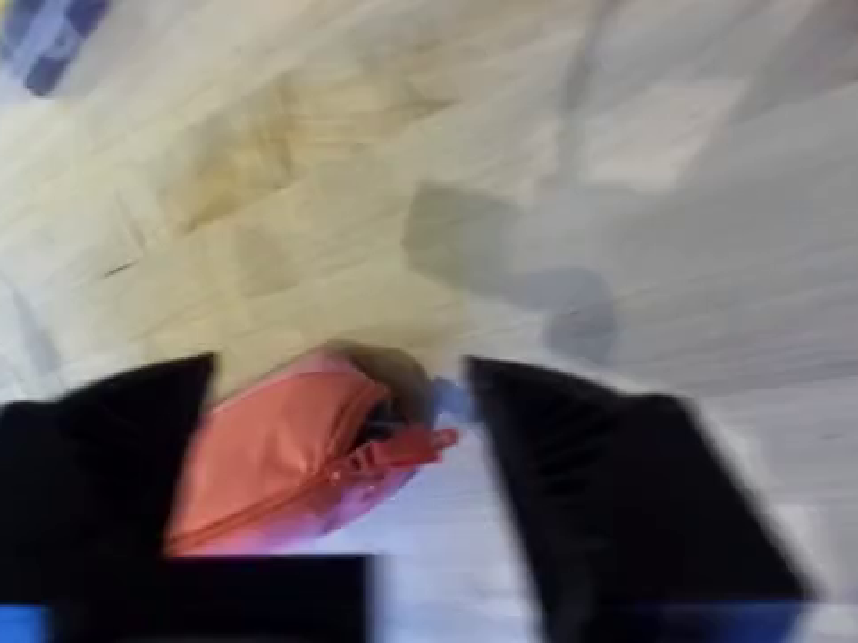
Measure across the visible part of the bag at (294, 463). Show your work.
Actual size ≈ 7.4 cm
Endpoints: (252, 387), (332, 529)
Size in the image = √((332 - 252)² + (529 - 387)²) = 163 px
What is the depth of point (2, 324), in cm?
49.0
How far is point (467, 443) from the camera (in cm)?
30.7
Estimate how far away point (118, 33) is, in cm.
33.7
